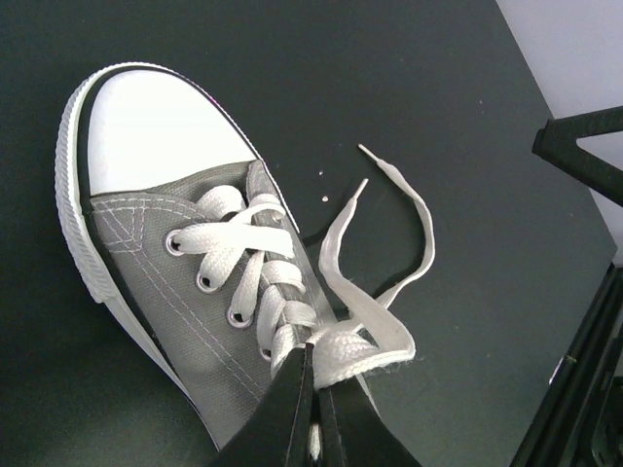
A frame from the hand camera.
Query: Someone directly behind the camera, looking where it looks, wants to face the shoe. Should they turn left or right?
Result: left
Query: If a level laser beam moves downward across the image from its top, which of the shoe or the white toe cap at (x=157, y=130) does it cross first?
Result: the white toe cap
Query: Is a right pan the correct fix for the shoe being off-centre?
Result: no
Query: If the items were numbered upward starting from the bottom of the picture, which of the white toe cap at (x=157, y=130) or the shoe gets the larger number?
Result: the white toe cap
